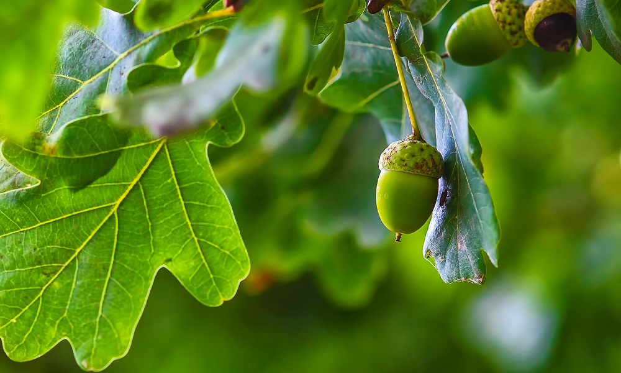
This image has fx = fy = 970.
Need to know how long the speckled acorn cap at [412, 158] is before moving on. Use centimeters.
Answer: 1.7 cm
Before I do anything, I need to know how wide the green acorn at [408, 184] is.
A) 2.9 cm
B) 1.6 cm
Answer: B)
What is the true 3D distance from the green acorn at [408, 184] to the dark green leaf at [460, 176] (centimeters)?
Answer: 1.4 cm
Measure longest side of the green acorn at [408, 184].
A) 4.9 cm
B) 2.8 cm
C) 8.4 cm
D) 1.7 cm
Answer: B)
